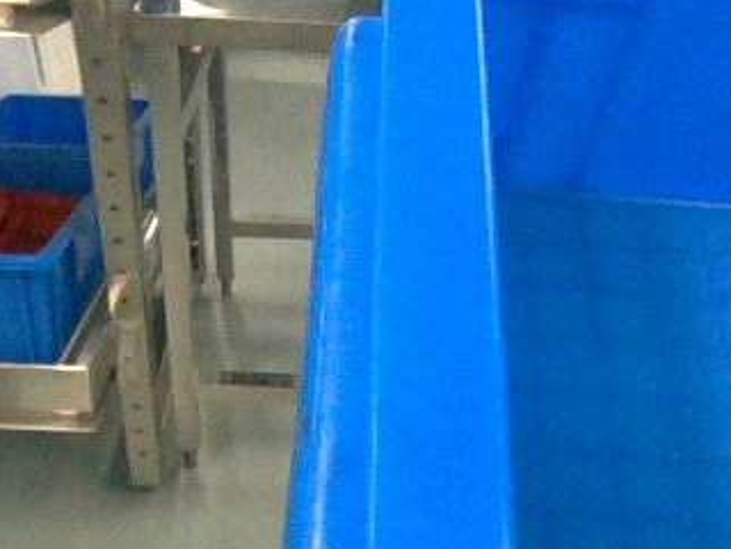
What's the camera depth reading for the surface at (725,328)? Report lengths in centimeters. Reply in plain English.
The distance from the camera to the surface at (725,328) comes out to 30.3 centimeters.

How far from the camera would you say the surface at (556,142) is? Report lengths in centimeters. Reply in plain English.
In this image, the depth of the surface at (556,142) is roughly 31.8 centimeters.

What's the depth of the surface at (590,193) in this frame? Report lengths in centimeters. Reply in plain English.
The camera sees the surface at (590,193) at a depth of 34.0 centimeters.

camera distance: the surface at (613,28) less than the surface at (58,360)? (Y/N)
Y

Need depth of the surface at (668,360) from the camera. Report lengths in centimeters. Reply in plain English.
The surface at (668,360) has a depth from the camera of 29.4 centimeters.

From this vantage point, how far off is the surface at (629,227)? Report lengths in centimeters. Reply in plain English.
The surface at (629,227) has a depth from the camera of 33.4 centimeters.

Work out how far the surface at (556,142) is from the surface at (725,328). Report lengths in centimeters. Reply in plain English.
The distance separating the surface at (556,142) and the surface at (725,328) is roughly 8.2 centimeters.

